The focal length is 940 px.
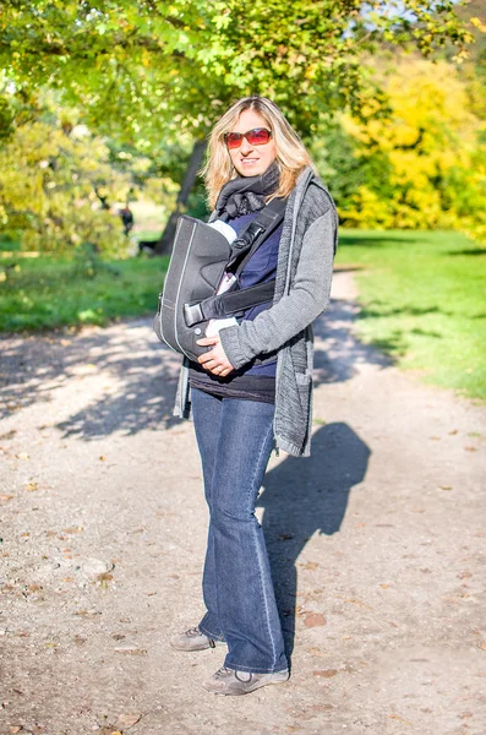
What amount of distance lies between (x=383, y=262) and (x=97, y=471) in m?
21.0

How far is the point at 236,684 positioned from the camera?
3387 mm

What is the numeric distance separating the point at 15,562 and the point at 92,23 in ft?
15.4

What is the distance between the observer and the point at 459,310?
15.7 meters

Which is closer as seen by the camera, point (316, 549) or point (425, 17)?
point (316, 549)

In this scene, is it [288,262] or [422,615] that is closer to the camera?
[288,262]

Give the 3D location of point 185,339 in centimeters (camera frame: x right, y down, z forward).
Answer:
(-20, -10, 325)

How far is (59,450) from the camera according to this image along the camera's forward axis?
6836mm

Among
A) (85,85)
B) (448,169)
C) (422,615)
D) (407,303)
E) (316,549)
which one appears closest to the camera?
(422,615)

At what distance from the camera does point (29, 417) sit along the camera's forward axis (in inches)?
307

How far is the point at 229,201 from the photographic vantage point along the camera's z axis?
344cm

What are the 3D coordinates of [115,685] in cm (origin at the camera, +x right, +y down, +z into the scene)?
(-47, 117, 346)

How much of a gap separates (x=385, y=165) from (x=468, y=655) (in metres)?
43.2

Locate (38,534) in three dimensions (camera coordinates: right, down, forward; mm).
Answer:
(-1109, 906, 5090)

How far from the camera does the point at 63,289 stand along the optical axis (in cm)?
1602

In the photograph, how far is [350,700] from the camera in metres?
3.34

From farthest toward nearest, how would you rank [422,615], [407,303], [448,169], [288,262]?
[448,169]
[407,303]
[422,615]
[288,262]

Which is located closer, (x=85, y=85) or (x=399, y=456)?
(x=399, y=456)

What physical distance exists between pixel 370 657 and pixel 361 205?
145 ft

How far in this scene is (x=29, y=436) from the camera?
7.19m

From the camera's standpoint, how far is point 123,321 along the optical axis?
44.5 ft

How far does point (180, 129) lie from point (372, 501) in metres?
6.04

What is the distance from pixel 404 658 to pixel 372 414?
14.5 ft
